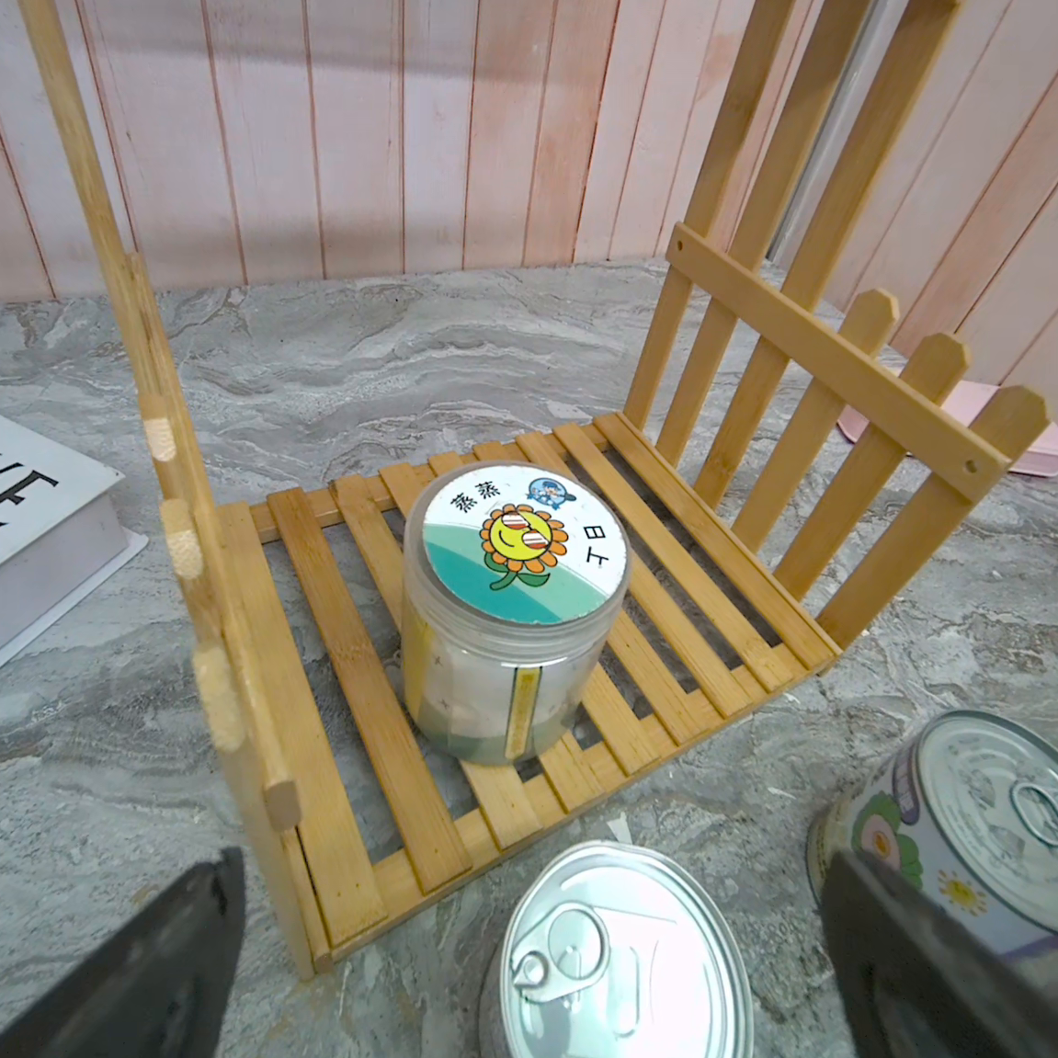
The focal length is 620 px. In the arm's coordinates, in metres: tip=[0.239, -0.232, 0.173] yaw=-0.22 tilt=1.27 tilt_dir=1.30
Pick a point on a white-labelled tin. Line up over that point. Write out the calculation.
White-labelled tin: at (621, 958)
Where the gripper would land: (453, 1055)
Error right in the image ≈ 0.044 m
Error up in the image ≈ 0.015 m
Image right, in the arm's axes = (cos(yaw), sin(yaw)) = (cos(-0.22), sin(-0.22)) = (0.976, -0.218)
Image up, in the arm's axes = (-sin(yaw), cos(yaw)) = (0.218, 0.976)
Move = error right × image right + error up × image up = 0.044 × (0.976, -0.218) + 0.015 × (0.218, 0.976) = (0.046, 0.005) m
Target = tip + move = (0.239, -0.232) + (0.046, 0.005) = (0.285, -0.227) m
Length of the move = √(0.046² + 0.005²) = 0.046 m
Lined up before the move (within 0.02 m)? 0.046 ≥ 0.02, so no
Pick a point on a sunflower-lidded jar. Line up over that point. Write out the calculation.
Sunflower-lidded jar: at (511, 611)
Where the gripper would land: (453, 1055)
Error right in the image ≈ 0.002 m
Error up in the image ≈ 0.089 m
Image right, in the arm's axes = (cos(yaw), sin(yaw)) = (cos(-0.22), sin(-0.22)) = (0.976, -0.218)
Image up, in the arm's axes = (-sin(yaw), cos(yaw)) = (0.218, 0.976)
Move = error right × image right + error up × image up = 0.002 × (0.976, -0.218) + 0.089 × (0.218, 0.976) = (0.021, 0.086) m
Target = tip + move = (0.239, -0.232) + (0.021, 0.086) = (0.260, -0.146) m
Length of the move = √(0.021² + 0.086²) = 0.089 m
Lined up before the move (within 0.02 m)? 0.089 ≥ 0.02, so no
